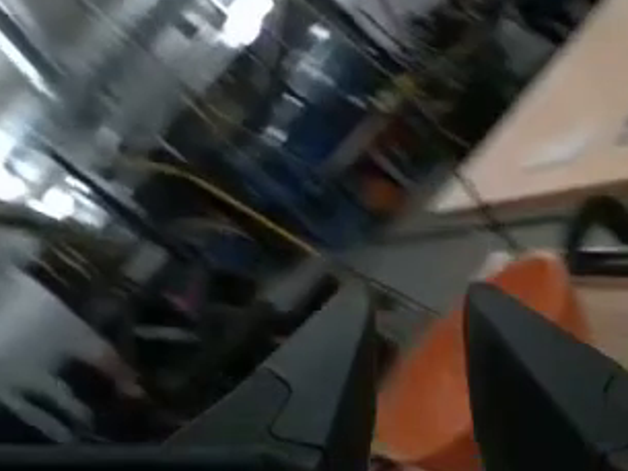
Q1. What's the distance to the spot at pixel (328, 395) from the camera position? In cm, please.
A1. 6.7 cm.

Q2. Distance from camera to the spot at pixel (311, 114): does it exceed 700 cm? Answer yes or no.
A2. No.

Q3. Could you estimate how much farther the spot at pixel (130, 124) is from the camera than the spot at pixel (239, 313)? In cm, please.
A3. 369.8 cm.

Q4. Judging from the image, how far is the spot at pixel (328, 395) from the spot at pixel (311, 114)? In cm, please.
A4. 452.3 cm.

